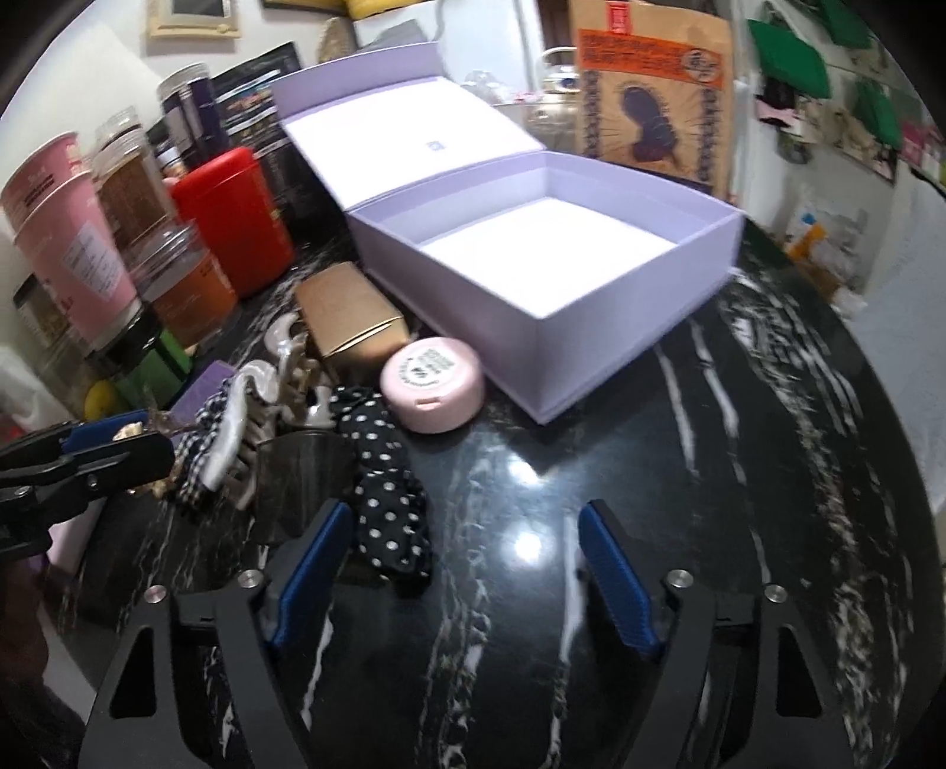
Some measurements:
Question: Does a 10 centimeters opening suffice to grasp the pink round compact at (x=431, y=383) across its width?
Answer: Yes

Question: Work out how far the red canister at (x=224, y=196) is from the camera's viewpoint.
Answer: 23.4 centimeters

Question: whats closer to the camera the pink round compact at (x=431, y=383) or the lilac cardboard box at (x=560, y=265)
Answer: The pink round compact

